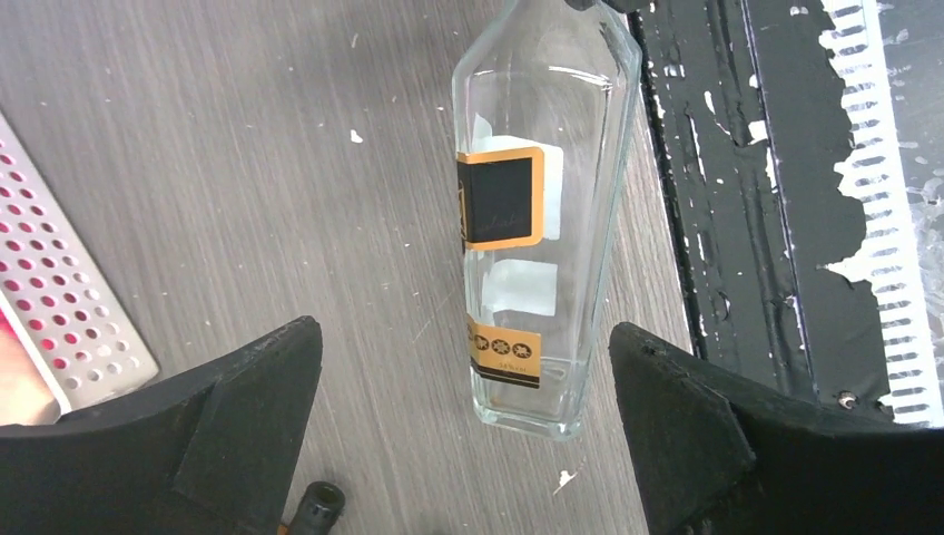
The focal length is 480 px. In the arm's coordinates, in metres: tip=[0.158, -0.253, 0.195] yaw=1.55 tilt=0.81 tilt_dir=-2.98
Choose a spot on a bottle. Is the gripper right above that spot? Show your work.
Bottle: pixel (546, 78)
Where the gripper would land: (496, 298)
Gap right in the picture: about 0.023 m
Gap up in the picture: about 0.082 m
Picture right, in the arm's axes = (cos(yaw), sin(yaw)) = (cos(1.55), sin(1.55)) = (0.021, 1.000)
Picture up, in the arm's axes = (-sin(yaw), cos(yaw)) = (-1.000, 0.021)
Move = gap right * picture right + gap up * picture up = 0.023 * (0.021, 1.000) + 0.082 * (-1.000, 0.021) = (-0.082, 0.025) m
New position = tip + move = (0.158, -0.253) + (-0.082, 0.025) = (0.076, -0.228) m
Length of the move = sqrt((-0.082)^2 + 0.025^2) = 0.086 m
Lined up (within 0.02 m)? 0.086 >= 0.02, so no
